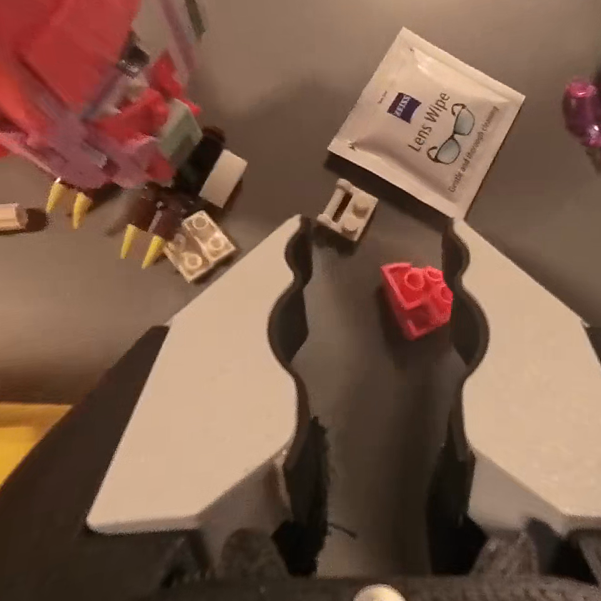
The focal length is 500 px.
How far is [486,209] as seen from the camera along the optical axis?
0.161m

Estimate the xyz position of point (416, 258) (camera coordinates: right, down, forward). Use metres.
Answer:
(0.040, -0.015, 0.159)

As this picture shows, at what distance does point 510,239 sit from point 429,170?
3.6cm

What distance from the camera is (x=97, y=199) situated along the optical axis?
0.166 meters

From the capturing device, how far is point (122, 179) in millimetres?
138

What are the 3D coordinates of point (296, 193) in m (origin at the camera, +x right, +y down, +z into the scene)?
(0.001, -0.036, 0.164)

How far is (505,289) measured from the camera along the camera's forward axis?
9.8 centimetres

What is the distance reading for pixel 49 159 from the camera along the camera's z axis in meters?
0.119

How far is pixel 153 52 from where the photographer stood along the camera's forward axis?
0.381ft

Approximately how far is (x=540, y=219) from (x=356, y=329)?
0.243 ft

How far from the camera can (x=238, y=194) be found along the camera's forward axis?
0.165 meters

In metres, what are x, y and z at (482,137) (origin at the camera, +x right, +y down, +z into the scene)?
(0.064, -0.057, 0.163)

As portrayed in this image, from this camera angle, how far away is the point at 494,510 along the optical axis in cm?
6.9

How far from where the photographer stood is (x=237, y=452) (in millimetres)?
75
